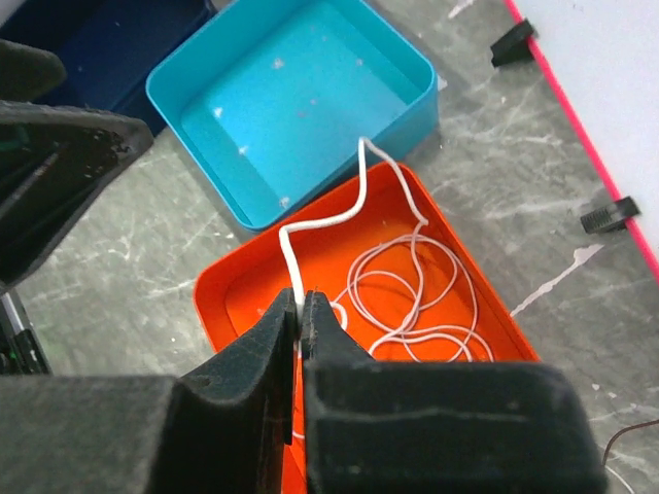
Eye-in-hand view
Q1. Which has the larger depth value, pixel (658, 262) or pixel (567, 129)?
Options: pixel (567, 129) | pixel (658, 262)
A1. pixel (567, 129)

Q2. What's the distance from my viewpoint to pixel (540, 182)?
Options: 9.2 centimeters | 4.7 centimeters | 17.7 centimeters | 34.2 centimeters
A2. 34.2 centimeters

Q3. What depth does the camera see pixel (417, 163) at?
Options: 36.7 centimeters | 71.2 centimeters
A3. 36.7 centimeters

